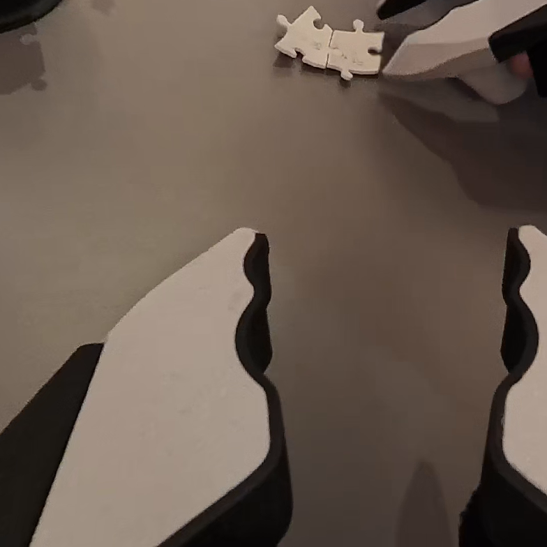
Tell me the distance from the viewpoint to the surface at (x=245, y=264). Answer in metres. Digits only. 0.114
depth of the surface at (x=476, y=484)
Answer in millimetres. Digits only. 196
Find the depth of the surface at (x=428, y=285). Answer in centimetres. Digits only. 22.9
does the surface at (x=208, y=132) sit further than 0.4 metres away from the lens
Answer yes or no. No.
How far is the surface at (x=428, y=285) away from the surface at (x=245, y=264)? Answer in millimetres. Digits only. 136
